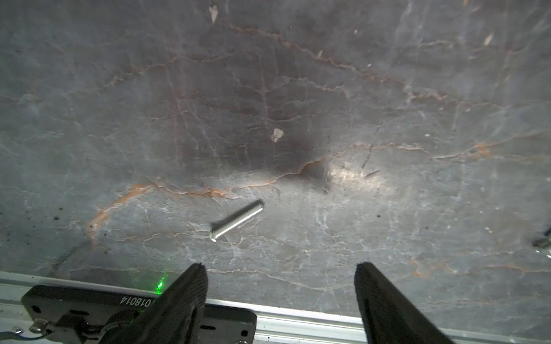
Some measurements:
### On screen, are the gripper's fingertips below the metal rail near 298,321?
no

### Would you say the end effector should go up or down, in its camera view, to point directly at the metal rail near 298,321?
down

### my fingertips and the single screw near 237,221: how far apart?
1.8 inches

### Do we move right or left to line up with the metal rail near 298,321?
right

